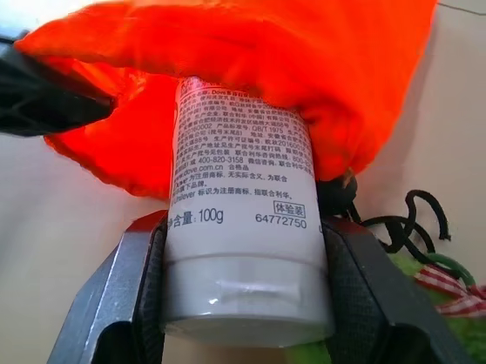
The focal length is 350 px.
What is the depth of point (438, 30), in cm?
19.8
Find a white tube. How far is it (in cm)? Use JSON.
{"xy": [242, 199], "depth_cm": 7.6}
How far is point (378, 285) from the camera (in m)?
0.06
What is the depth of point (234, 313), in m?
0.06
